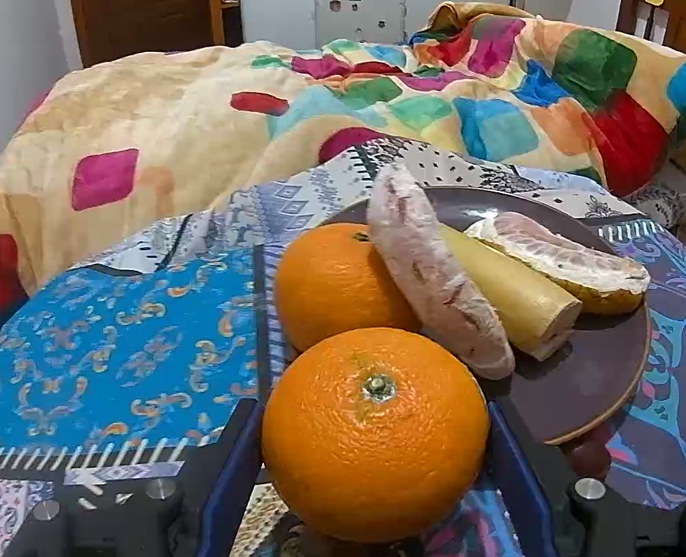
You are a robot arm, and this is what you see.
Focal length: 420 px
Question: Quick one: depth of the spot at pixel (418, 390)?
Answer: Depth: 97mm.

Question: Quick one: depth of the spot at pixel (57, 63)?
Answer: Depth: 1771mm.

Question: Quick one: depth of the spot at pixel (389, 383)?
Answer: Depth: 98mm.

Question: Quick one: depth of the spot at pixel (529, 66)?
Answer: Depth: 646mm.

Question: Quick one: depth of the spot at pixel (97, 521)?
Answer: Depth: 63mm.

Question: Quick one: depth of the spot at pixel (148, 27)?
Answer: Depth: 1915mm.

